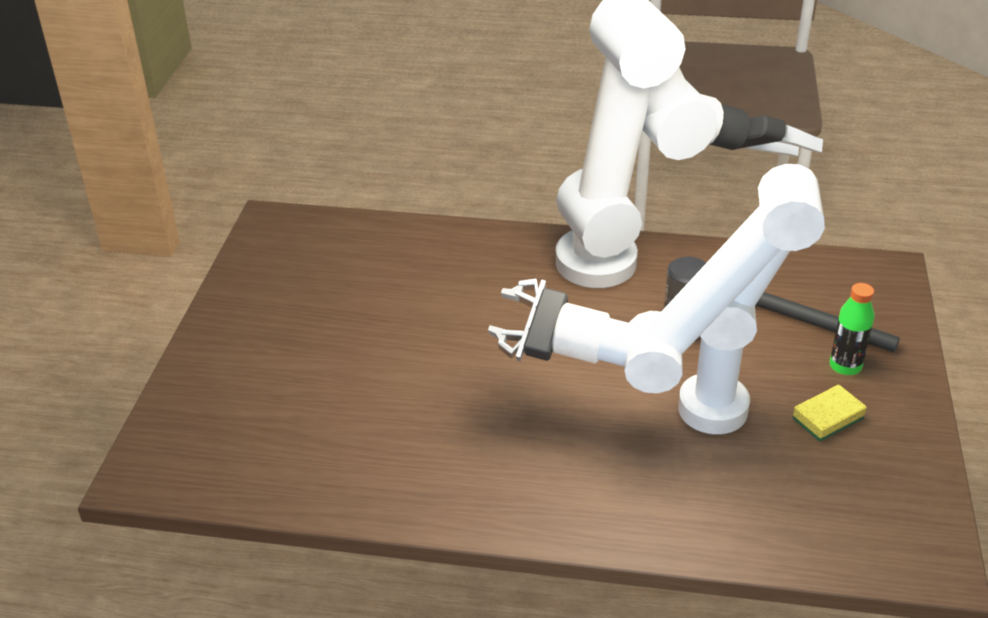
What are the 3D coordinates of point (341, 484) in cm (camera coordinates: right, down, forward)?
(-20.7, 23.8, 164.9)

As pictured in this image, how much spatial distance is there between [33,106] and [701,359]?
2.907 meters

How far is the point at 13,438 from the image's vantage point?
2.730m

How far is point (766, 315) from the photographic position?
75.35 inches

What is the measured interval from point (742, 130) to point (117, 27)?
5.255 feet

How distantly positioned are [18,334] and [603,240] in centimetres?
174.0

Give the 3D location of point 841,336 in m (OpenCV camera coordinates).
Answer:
(0.506, 0.040, 1.771)

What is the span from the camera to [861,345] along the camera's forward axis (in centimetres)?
176.9

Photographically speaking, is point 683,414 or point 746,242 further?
point 683,414

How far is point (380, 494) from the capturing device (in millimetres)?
1635

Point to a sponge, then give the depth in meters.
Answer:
(829, 412), 1.708 meters

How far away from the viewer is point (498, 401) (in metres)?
1.771

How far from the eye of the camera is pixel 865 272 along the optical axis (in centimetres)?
199.6

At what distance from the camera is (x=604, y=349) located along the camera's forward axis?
63.71 inches

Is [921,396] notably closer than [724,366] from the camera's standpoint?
No

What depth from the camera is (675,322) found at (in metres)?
1.579

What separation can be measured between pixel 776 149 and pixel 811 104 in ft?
3.145

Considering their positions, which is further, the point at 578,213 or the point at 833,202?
the point at 833,202
